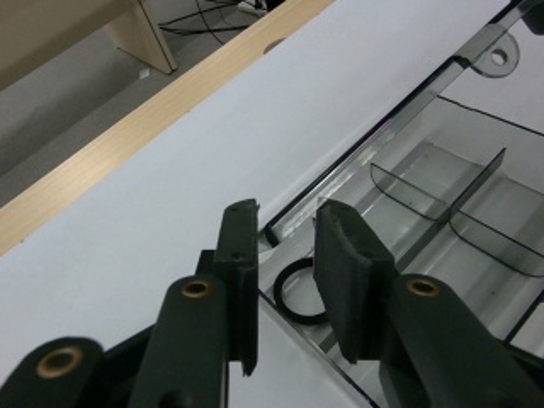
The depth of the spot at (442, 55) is 34.8 centimeters.
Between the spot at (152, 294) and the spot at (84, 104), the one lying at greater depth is the spot at (84, 104).
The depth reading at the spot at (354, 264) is 8.0 centimeters.
